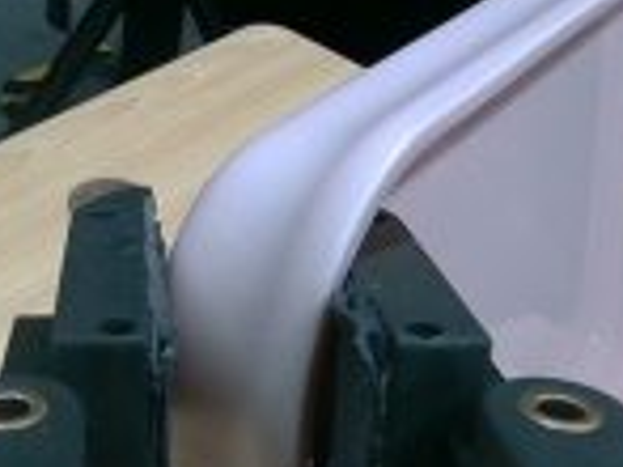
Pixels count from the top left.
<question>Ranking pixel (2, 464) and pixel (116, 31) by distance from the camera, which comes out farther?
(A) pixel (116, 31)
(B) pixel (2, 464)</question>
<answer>A</answer>
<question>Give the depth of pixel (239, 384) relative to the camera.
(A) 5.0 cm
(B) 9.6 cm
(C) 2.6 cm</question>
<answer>B</answer>
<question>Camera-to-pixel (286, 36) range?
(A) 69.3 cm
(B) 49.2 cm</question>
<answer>A</answer>
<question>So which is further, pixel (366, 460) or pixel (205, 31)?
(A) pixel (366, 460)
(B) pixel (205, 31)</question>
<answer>B</answer>
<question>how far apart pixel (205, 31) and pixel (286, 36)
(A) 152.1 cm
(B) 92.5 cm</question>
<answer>B</answer>
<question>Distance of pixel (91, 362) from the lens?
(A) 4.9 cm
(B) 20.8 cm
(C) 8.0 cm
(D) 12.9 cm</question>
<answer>C</answer>
